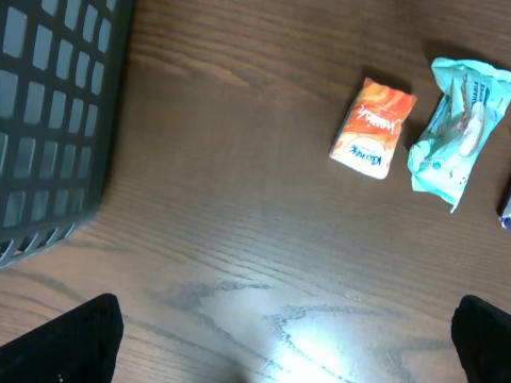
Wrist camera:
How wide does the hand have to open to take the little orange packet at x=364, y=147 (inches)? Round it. 2 inches
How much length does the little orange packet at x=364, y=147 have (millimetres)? 73 millimetres
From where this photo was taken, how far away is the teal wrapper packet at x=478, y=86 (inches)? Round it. 11 inches
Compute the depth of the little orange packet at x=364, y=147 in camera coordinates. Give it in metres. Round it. 0.29 metres
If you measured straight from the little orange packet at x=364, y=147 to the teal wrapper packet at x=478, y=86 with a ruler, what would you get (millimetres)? 100 millimetres
